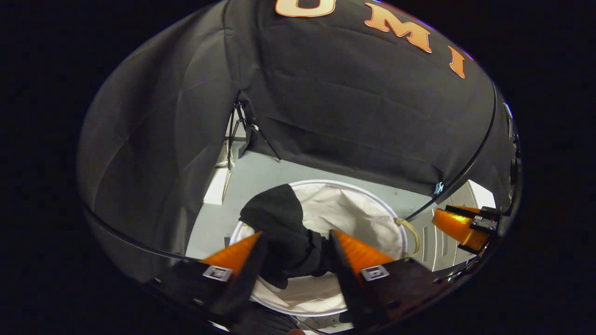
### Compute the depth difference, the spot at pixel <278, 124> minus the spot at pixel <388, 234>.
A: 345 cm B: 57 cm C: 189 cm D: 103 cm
B

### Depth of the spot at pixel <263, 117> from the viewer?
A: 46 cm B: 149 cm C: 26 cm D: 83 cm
D

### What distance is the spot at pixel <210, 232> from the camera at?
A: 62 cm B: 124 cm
A

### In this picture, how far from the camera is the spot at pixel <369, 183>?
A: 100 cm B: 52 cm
A

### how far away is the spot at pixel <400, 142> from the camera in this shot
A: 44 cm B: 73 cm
B

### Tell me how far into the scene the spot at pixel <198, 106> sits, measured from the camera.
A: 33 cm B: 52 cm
B

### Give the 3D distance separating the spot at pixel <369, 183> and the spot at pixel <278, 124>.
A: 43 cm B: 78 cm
B

